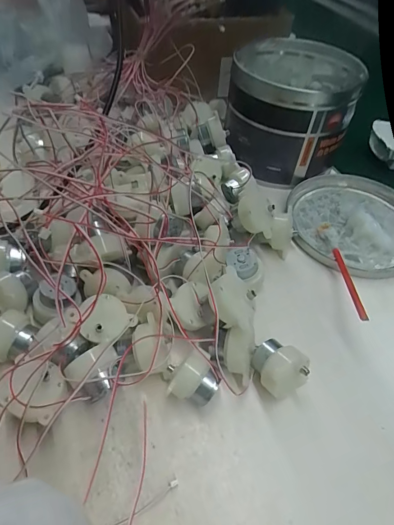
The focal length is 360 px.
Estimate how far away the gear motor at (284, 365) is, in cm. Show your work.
Endpoints: (264, 341), (297, 389)
True span ≈ 3.8 cm
Apparent span = √((297 − 264)² + (389 − 341)²) = 58 px
Distance = focal length × true span / apparent span = 360 × 3.8 / 58 = 23.6 cm
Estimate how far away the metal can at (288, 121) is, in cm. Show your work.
Endpoints: (290, 36), (290, 186)
True span ≈ 16.4 cm
Apparent span = 186 − 36 = 150 px
Distance = focal length × true span / apparent span = 360 × 16.4 / 150 = 39.4 cm
